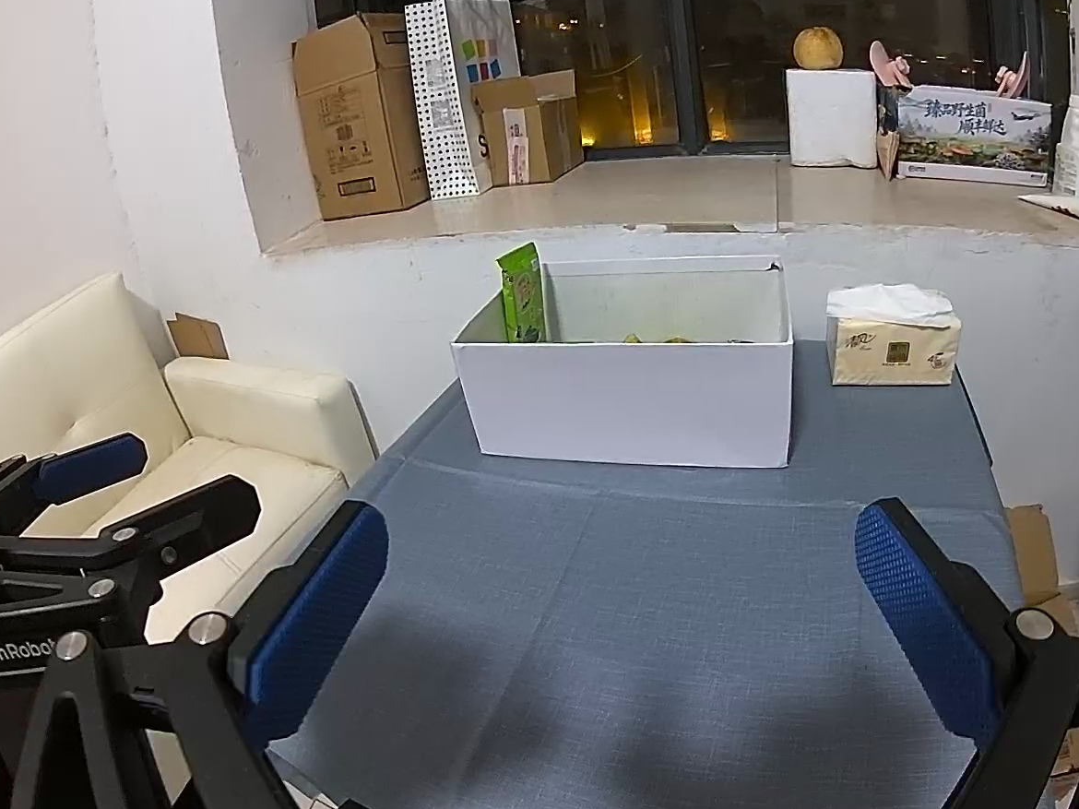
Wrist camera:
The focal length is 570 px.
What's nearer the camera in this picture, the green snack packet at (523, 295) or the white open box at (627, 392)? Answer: The white open box.
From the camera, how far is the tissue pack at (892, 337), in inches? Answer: Roughly 20.3 in.
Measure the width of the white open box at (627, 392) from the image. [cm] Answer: Roughly 28.0 cm.
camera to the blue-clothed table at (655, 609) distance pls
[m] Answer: Roughly 0.349 m.
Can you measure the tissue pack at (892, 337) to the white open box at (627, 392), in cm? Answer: Roughly 27.5 cm.
